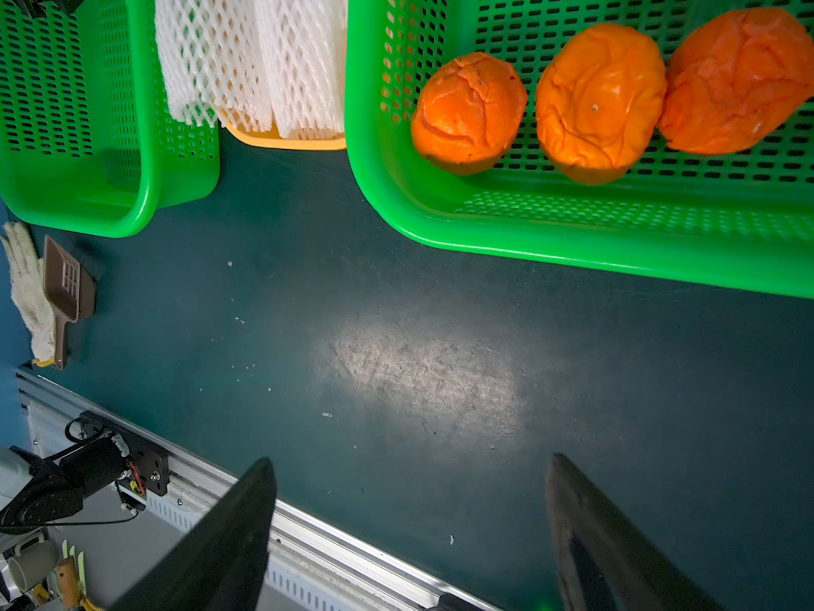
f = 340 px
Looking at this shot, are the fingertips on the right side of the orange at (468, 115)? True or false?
false
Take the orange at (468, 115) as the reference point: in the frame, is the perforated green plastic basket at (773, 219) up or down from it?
down
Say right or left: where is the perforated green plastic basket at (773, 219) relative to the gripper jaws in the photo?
right
